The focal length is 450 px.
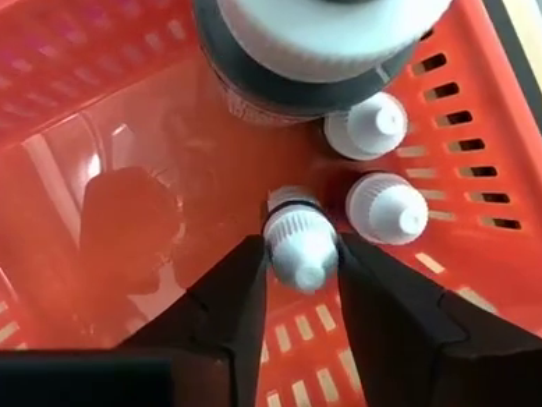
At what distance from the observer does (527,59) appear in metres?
0.132

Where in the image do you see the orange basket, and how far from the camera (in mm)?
[479,268], 120 mm

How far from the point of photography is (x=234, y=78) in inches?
2.64

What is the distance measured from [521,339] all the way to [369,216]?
1.93 inches

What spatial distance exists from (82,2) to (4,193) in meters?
0.077

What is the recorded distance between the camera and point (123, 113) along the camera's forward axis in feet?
0.452

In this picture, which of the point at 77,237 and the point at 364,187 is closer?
the point at 364,187

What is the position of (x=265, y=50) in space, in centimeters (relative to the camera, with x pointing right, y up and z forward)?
(-0.1, 1.7, 5.1)

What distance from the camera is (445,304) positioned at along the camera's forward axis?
0.235 ft

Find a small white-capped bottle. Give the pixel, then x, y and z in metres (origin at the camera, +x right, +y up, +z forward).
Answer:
[298, 243], at (0.006, -0.008, 0.097)

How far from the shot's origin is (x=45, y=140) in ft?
0.449

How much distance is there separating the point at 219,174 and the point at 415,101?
63 millimetres

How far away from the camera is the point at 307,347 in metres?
0.132

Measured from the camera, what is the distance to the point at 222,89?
0.138 metres

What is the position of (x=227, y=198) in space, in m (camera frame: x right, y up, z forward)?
(-0.014, 0.002, 0.144)

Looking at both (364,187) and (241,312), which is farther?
(364,187)

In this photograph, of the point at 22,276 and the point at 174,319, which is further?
the point at 22,276

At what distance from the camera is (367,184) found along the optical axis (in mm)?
110

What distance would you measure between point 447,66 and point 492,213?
0.038 meters
